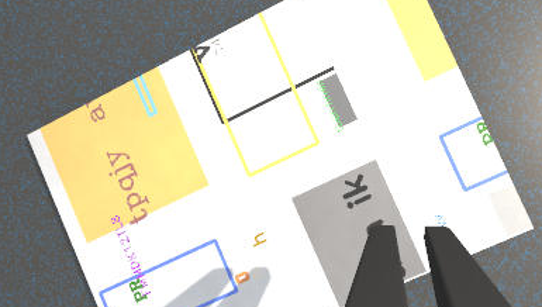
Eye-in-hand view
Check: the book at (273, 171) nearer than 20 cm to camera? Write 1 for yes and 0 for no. 0
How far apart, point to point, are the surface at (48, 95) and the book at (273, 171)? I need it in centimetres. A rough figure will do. 14
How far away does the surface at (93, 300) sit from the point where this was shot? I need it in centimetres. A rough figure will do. 30
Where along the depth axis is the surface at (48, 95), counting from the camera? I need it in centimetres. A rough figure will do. 31
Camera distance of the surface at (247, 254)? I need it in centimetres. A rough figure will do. 26
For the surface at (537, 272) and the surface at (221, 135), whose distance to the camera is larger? surface at (221, 135)
